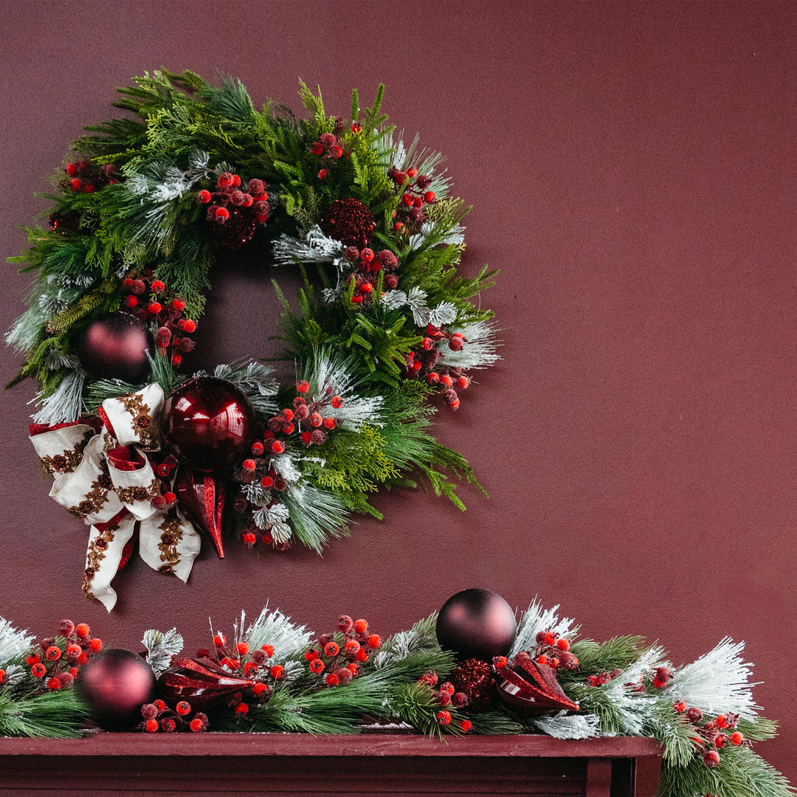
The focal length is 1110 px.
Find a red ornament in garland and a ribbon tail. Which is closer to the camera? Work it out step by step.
Red ornament in garland: pixel (199, 683), depth ~ 128.6 cm
Ribbon tail: pixel (107, 556), depth ~ 147.8 cm
Compare the depths: 128.6 < 147.8
Closer: red ornament in garland
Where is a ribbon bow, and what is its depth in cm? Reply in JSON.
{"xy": [116, 489], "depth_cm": 144.2}
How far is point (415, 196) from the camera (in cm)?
151.3
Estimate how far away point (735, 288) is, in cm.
160.4
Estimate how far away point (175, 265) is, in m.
1.50
